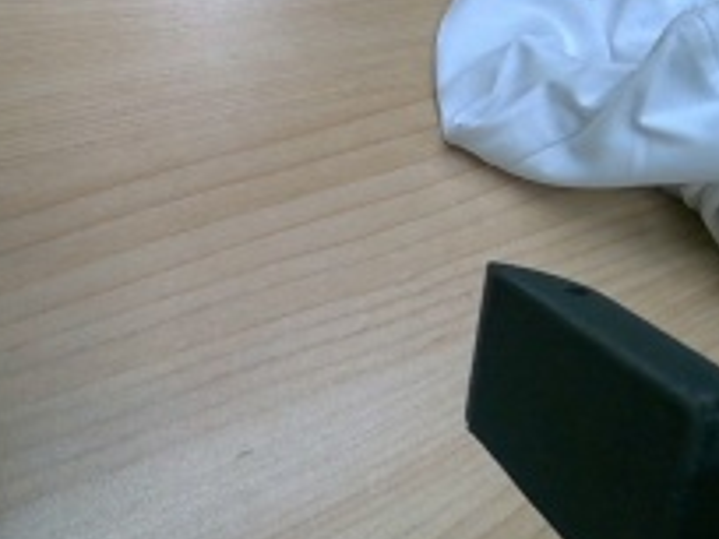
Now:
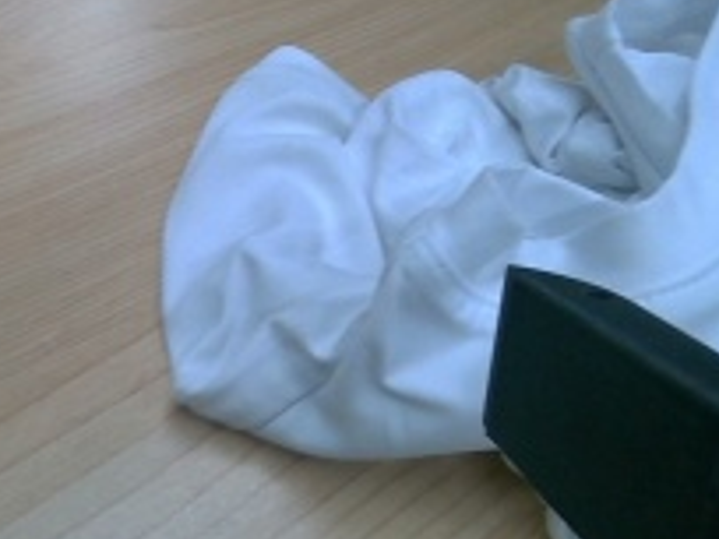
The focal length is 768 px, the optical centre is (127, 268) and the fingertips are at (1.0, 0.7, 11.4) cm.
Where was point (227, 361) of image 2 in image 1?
[499, 112]
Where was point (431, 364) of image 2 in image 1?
[680, 112]
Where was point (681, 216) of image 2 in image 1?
out of view
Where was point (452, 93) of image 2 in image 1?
out of view
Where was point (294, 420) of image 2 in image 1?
[548, 158]
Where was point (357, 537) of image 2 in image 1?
[577, 251]
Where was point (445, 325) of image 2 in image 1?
[697, 86]
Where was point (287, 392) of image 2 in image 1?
[546, 136]
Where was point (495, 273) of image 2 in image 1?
out of view
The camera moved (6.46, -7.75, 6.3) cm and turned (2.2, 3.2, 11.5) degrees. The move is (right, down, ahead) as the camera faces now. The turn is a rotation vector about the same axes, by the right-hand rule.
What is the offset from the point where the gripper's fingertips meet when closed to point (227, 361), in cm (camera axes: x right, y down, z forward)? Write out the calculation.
Match in image 1: (499, 112)
Lens distortion: small
Without the rotation = (499, 112) rotated by (-2.2, -3.2, -11.5) degrees = (411, 81)
Disparity in y = 81 - 361 = -280 px
Pixels from centre = 81 - 268 = -187 px
Depth = (focal length × move down - pixels from centre × move ahead) / disparity = (768 × (-7.75) - (-187) × 6.3) / (-280) = (-5952 - (-1178.1)) / (-280) = -4773.9 / (-280) = 17.0 cm
Right of the camera = (x - centre x) × depth / focal length = (227 - 127) × 17.0 / 768 = 2.2 cm
Down from the camera = (y - centre y) × depth / focal length = (361 - 268) × 17.0 / 768 = 2.1 cm
Offset = (right, down, depth) - fingertips = (2.2, 2.1, 17.0) - (1.0, 0.7, 11.4) = (1.2, 1.4, 5.6) cm
Is that point where the fingertips would close? no
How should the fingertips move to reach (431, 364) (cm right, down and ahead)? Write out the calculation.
Match in image 1: (680, 112)
Lens distortion: small
Without the rotation = (680, 112) rotated by (-2.2, -3.2, -11.5) degrees = (576, 49)
Disparity in y = 49 - 364 = -315 px
Pixels from centre = 49 - 268 = -219 px
Depth = (focal length × move down - pixels from centre × move ahead) / disparity = (768 × (-7.75) - (-219) × 6.3) / (-315) = (-5952 - (-1379.7)) / (-315) = -4572.3 / (-315) = 14.5 cm
Right of the camera = (x - centre x) × depth / focal length = (431 - 127) × 14.5 / 768 = 5.7 cm
Down from the camera = (y - centre y) × depth / focal length = (364 - 268) × 14.5 / 768 = 1.8 cm
Offset = (right, down, depth) - fingertips = (5.7, 1.8, 14.5) - (1.0, 0.7, 11.4) = (4.7, 1.1, 3.1) cm
Is that point where the fingertips would close? no
